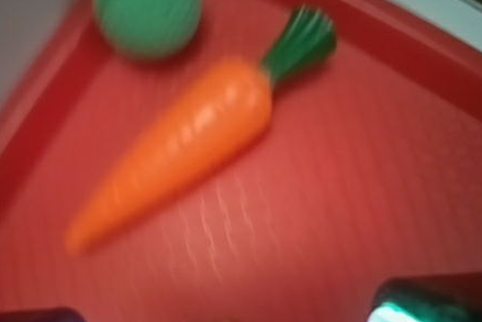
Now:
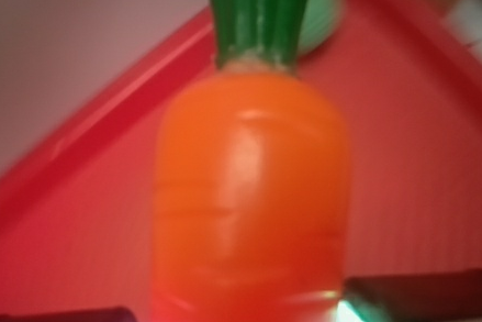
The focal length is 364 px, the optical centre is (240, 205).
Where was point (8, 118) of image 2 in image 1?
out of view
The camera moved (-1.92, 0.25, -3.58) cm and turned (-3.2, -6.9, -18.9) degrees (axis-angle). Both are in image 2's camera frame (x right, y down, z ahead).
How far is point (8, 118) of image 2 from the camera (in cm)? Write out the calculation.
In image 1: out of view, so can't triangulate
Estimated depth ≈ 19.0 cm
